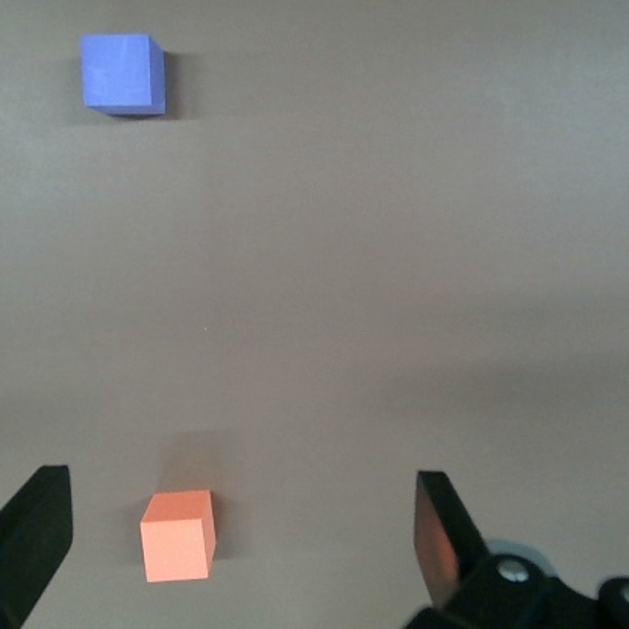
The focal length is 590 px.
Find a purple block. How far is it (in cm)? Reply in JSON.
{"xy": [120, 71], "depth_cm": 50.7}
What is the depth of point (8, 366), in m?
0.600
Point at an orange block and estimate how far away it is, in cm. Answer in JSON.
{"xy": [179, 535], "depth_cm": 56.6}
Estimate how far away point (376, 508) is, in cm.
62.7
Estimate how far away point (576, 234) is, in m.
0.589
